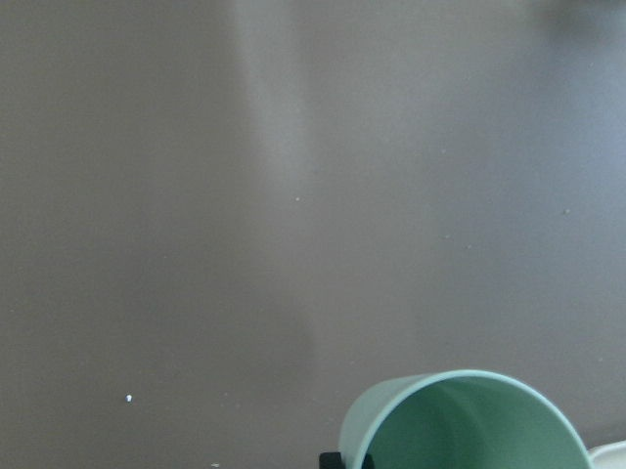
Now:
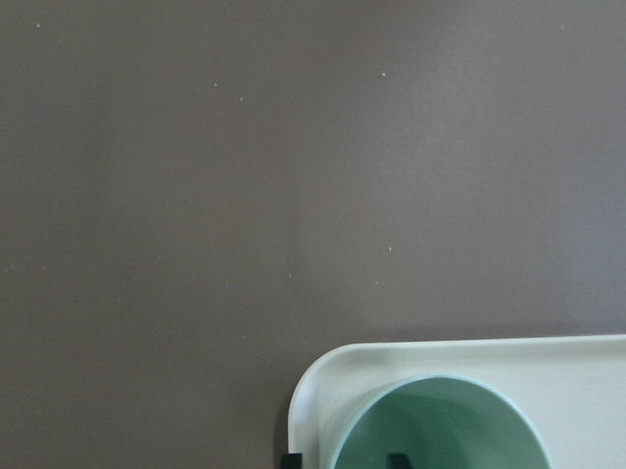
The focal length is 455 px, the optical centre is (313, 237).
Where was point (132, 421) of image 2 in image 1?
out of view
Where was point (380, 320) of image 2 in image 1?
[613, 415]
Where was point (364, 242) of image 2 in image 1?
[588, 353]
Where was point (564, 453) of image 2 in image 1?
out of view
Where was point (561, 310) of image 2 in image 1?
out of view
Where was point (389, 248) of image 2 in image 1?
[606, 355]
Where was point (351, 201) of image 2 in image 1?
[571, 320]
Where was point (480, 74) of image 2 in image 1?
out of view
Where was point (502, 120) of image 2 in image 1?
out of view
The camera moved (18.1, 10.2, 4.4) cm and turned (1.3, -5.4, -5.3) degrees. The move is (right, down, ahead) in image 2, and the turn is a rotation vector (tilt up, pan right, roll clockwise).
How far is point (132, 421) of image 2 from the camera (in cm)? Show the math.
In image 1: out of view, so can't triangulate
Depth by eye ≈ 21.3 cm
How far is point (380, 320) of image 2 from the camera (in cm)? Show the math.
In image 1: (613, 415)
Lens distortion: small
Corrected for the turn = (613, 415) rotated by (-1.3, 5.4, 5.3) degrees = (662, 471)
Parallax in x = 662 − 380 = 282 px
Pixels from centre = 662 − 313 = 349 px
Depth = (focal length × move right − pixels from centre × move ahead) / parallax = (455 × 18.1 − 349 × 4.4) / 282 = (8235.5 − 1535.6) / 282 = 6699.9 / 282 = 23.8 cm
